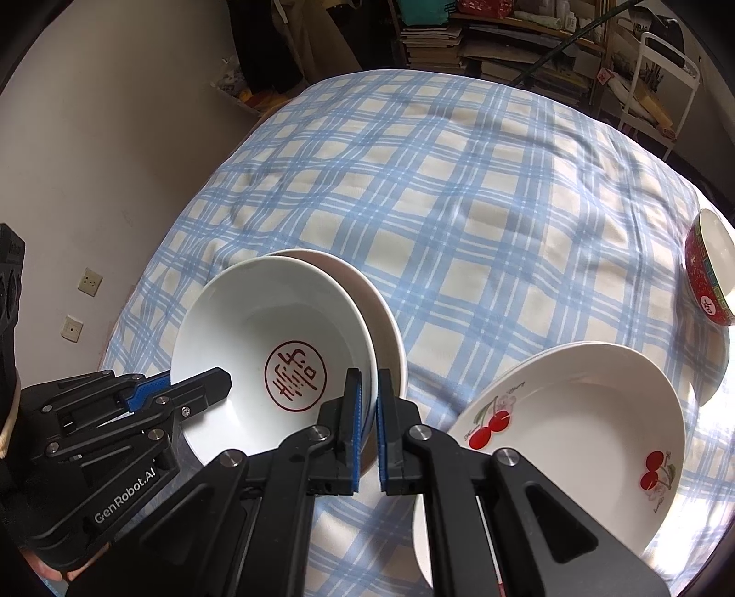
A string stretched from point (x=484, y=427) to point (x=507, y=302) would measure 8.0 cm.
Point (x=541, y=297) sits 16.6 cm from the camera.
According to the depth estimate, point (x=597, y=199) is 17.8 cm from the camera.
